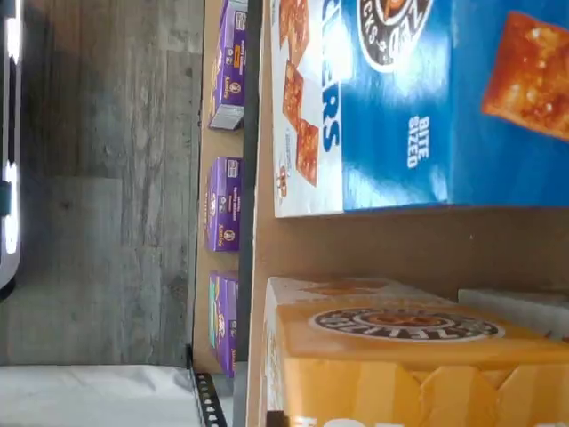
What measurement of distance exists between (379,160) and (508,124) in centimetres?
4.9

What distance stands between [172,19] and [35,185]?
1.319 ft

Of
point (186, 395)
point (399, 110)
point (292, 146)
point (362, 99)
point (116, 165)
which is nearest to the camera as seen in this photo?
point (399, 110)

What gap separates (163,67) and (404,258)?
2.671 feet

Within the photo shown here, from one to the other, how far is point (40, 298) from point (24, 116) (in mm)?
328

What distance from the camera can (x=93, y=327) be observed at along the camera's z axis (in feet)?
3.243

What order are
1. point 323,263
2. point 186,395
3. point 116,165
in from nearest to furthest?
point 323,263 < point 186,395 < point 116,165

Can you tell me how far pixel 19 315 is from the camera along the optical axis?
37.79 inches

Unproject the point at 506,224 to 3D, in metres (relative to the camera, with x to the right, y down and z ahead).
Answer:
(0.146, 0.001, 0.368)

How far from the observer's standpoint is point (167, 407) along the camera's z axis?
0.933m

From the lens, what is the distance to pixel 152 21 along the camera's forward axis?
1025 mm

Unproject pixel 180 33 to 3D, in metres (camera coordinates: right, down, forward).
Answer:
(-0.215, -0.364, 1.035)

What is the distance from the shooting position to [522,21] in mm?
124

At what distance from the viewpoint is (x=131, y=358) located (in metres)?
1.002

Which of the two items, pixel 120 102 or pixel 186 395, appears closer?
pixel 186 395

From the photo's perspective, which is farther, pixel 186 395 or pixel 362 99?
pixel 186 395

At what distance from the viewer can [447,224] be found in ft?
1.174

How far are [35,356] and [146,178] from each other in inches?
14.72

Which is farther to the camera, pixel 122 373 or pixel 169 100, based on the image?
pixel 169 100

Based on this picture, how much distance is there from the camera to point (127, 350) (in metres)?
1.001

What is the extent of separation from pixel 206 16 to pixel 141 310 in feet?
1.827

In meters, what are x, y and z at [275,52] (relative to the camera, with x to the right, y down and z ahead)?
(-0.010, -0.100, 0.314)

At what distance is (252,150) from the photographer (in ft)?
1.188
